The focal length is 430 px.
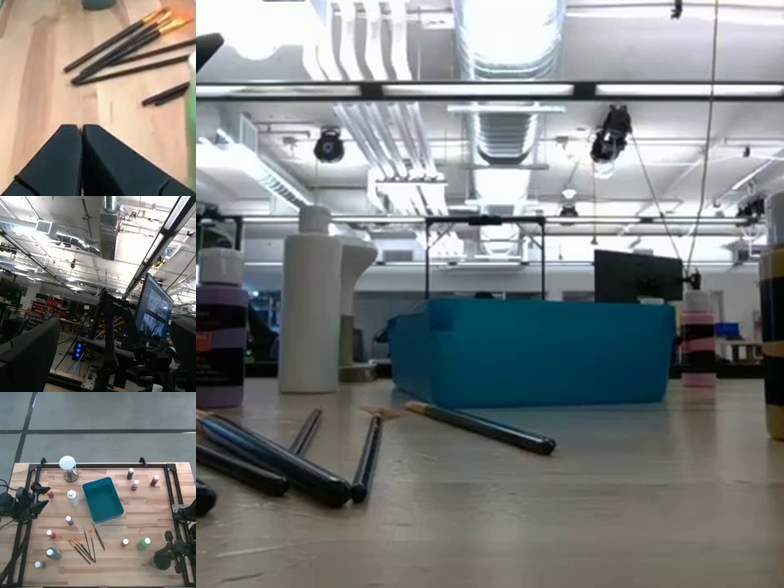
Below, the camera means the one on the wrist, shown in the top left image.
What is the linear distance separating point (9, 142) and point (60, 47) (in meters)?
0.175

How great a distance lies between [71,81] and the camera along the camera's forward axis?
43.6 cm

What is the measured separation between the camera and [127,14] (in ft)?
1.848

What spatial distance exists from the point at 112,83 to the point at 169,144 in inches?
4.21

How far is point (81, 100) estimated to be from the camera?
40.5 cm

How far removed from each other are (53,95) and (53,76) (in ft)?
0.120

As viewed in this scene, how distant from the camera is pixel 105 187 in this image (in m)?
0.083

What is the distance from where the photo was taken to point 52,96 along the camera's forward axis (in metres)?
0.418

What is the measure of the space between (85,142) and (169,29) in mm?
427

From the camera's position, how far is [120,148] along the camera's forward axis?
9.0cm

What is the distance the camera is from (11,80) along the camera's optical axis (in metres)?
0.454

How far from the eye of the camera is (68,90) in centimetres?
42.4

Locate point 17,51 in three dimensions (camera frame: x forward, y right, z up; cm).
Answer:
(51.4, -9.7, 5.6)

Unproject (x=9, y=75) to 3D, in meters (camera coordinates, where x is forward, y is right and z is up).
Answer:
(0.467, -0.097, 0.025)

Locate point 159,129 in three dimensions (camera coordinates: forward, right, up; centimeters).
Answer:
(35.6, 4.7, -2.5)

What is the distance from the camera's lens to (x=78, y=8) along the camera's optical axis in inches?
23.88
